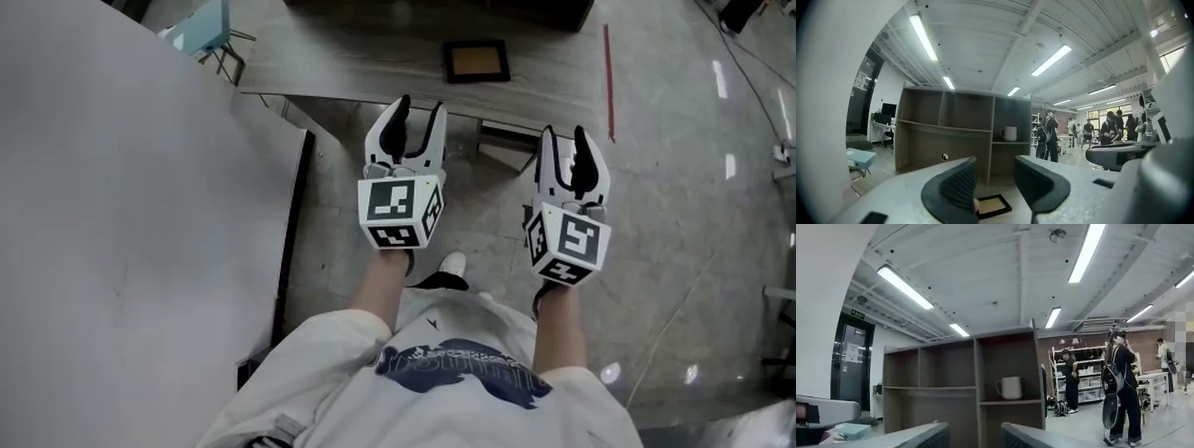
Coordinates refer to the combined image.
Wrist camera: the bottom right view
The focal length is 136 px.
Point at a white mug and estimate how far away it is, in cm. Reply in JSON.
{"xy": [1011, 388], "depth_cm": 53.3}
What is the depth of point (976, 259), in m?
1.882
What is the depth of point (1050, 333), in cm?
418.6
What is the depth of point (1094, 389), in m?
3.380
